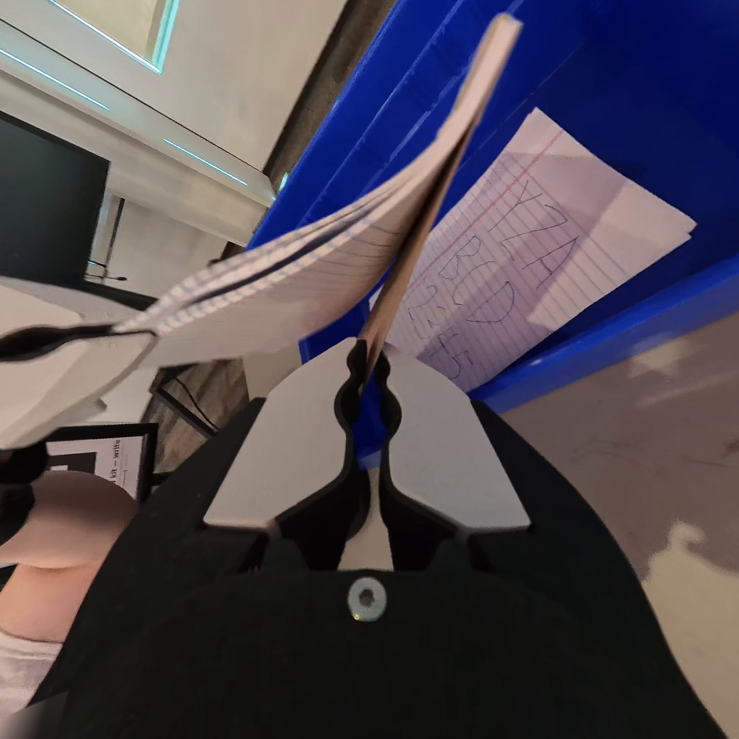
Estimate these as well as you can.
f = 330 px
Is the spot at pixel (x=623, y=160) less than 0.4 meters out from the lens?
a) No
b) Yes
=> b) Yes
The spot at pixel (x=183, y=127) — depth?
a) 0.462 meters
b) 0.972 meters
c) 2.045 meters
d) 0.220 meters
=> c) 2.045 meters
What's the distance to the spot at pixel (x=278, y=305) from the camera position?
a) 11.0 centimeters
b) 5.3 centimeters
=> a) 11.0 centimeters
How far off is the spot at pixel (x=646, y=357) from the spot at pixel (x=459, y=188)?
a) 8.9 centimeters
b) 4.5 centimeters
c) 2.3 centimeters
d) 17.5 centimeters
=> d) 17.5 centimeters
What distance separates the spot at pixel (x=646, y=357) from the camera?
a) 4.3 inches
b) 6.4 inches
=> b) 6.4 inches
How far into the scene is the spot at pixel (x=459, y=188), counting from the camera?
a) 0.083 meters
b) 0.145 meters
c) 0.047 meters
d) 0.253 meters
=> d) 0.253 meters
